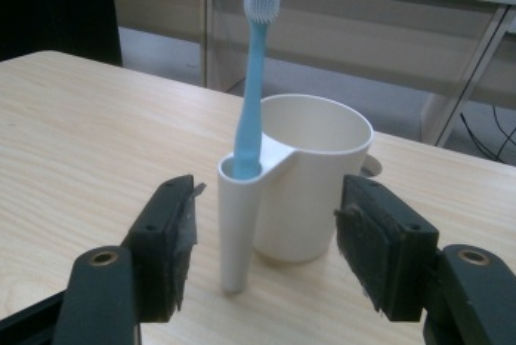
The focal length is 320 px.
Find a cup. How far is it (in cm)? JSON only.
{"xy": [275, 206], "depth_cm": 19.1}
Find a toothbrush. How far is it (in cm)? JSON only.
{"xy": [244, 139], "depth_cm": 14.5}
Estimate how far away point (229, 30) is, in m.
1.491
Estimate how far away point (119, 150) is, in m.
0.328
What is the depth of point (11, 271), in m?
0.212
